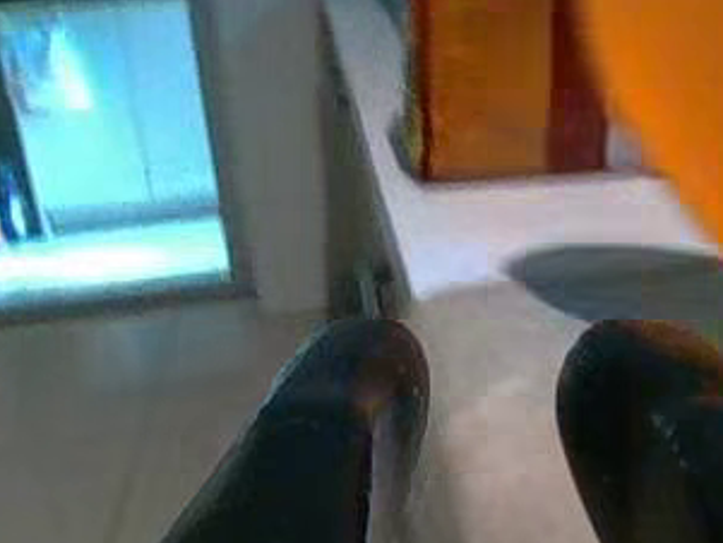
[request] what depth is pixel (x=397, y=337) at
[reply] 102 millimeters
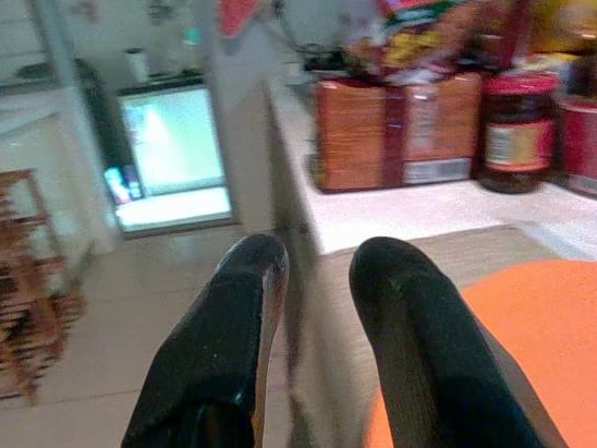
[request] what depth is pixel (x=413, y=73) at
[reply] 453 millimeters
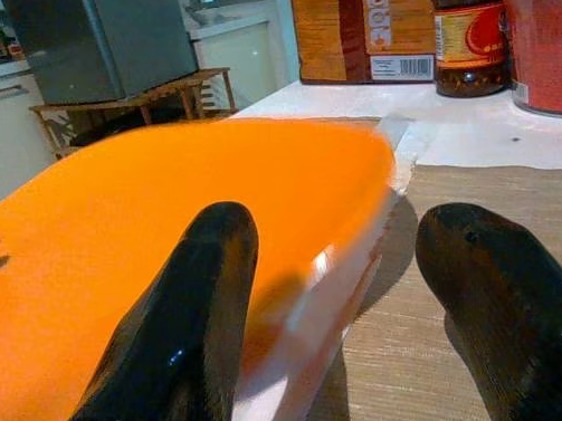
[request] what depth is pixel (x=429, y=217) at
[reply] 97 millimeters
